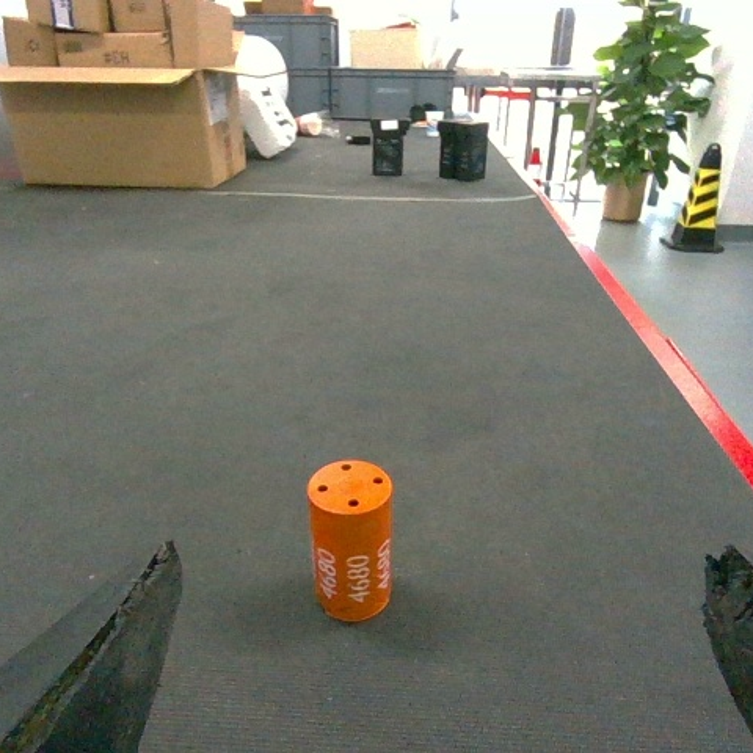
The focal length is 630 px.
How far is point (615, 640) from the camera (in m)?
0.33
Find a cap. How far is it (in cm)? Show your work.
Pixel: (350, 485)
Endpoints: (308, 487), (391, 487)
Size in pixels = 391 − 308 = 83 px
Real size ≈ 4.3 cm
Depth = focal length × real size ÷ size in pixels = 630 × 4.3 ÷ 83 = 32.6 cm
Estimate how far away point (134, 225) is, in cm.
112.6
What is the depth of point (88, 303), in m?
0.78
